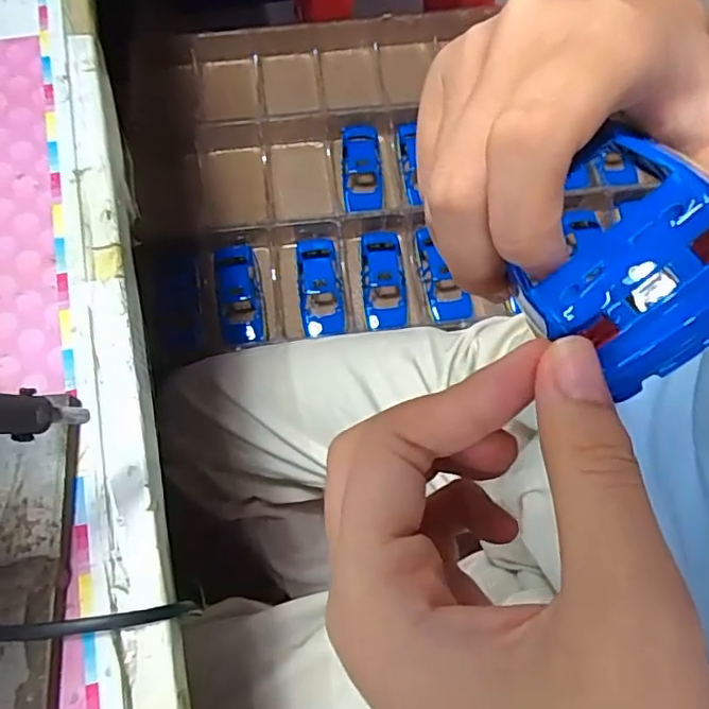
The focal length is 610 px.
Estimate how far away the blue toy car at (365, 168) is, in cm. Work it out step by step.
Edges: (359, 125), (364, 212)
Actual span ≈ 10.7 cm
Span in the image = √((364 - 359)² + (212 - 125)²) = 87 px
Distance from the camera = focal length · actual span / span in the image = 610 · 10.7 / 87 = 75.0 cm
